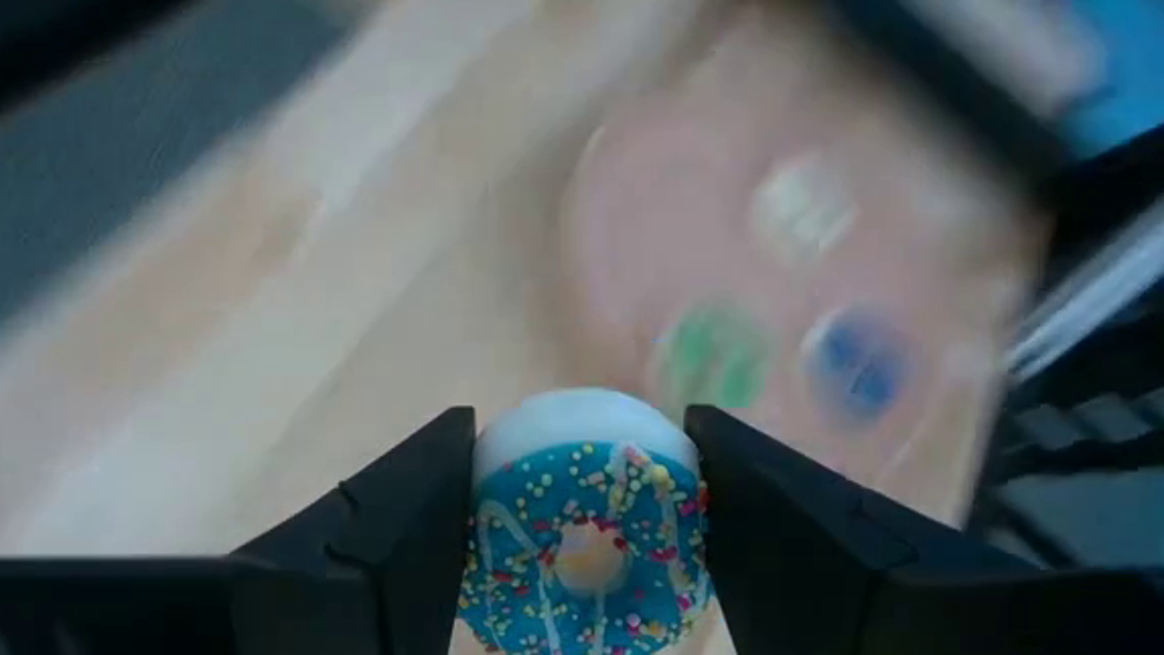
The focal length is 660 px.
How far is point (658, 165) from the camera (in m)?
0.28
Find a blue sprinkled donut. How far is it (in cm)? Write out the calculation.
Pixel: (587, 585)
Opposite edges: (469, 533), (702, 533)
Span in the image = 702 − 469 = 233 px
Real span ≈ 3.1 cm
Distance from the camera = focal length × real span ÷ span in the image = 660 × 3.1 ÷ 233 = 8.8 cm
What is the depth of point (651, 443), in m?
0.09
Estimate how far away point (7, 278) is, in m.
0.20
